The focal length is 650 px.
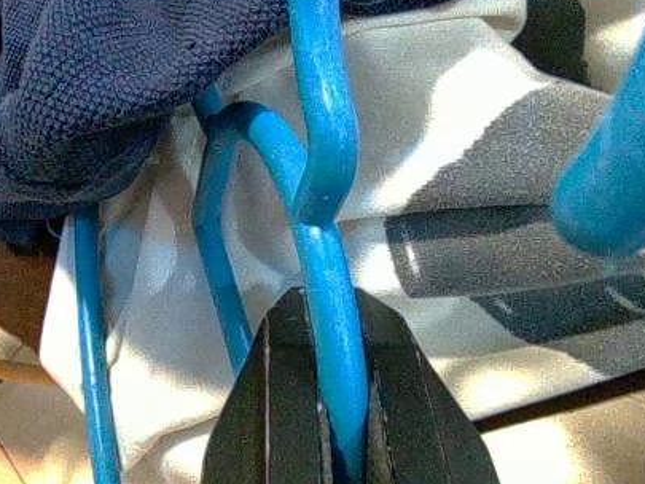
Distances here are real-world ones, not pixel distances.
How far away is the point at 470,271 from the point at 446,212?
13 millimetres

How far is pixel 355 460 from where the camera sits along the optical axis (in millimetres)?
77

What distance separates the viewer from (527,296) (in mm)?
144

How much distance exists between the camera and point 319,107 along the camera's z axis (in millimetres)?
74

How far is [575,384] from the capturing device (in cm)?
14.3

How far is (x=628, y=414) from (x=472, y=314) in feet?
0.127

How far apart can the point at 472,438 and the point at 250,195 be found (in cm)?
8.2

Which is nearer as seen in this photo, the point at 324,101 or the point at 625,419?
the point at 324,101

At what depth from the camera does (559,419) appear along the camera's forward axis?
14.8 centimetres

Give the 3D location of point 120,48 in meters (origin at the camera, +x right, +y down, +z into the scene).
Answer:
(-0.031, -0.030, 0.097)

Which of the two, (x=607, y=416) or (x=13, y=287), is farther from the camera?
(x=13, y=287)

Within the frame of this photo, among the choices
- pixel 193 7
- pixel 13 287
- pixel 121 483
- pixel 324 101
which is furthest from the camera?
pixel 13 287

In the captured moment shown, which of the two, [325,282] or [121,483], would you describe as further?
[121,483]

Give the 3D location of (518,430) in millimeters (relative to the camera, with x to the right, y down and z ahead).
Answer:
(44, 42, 150)

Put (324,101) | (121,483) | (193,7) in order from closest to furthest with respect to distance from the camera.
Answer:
(324,101) < (193,7) < (121,483)

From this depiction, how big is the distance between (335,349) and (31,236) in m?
0.165

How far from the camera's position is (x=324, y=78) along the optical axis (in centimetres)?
7.4

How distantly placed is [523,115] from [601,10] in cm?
4.8

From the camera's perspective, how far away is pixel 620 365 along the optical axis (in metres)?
0.141

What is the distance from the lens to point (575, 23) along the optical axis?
0.156m

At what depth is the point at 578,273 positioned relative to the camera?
135 millimetres

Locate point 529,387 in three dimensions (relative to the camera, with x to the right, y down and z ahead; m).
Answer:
(0.045, 0.031, 0.145)

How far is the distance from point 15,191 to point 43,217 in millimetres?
55
